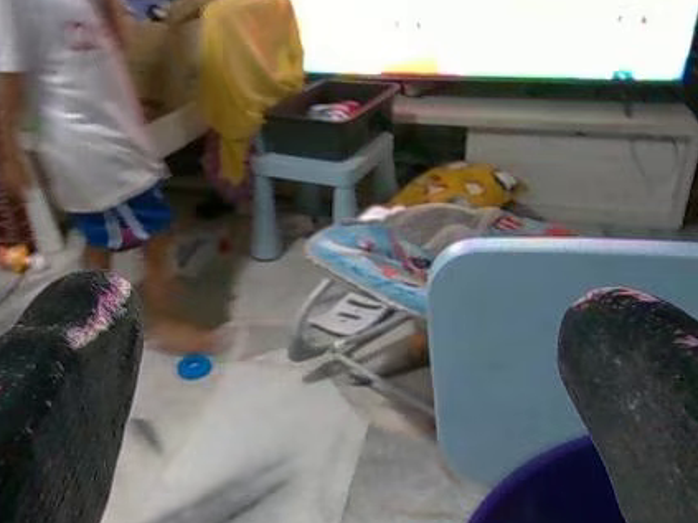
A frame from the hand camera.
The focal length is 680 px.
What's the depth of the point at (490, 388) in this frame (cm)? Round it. 45 centimeters, roughly.
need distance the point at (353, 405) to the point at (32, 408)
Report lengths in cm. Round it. Roughly 107 centimeters.
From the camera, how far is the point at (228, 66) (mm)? It's roughly 1341 millimeters from the lens.
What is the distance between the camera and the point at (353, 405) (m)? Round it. Somewhere near 1.11 meters.
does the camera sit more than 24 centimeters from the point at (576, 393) No
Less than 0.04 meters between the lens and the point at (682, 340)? No
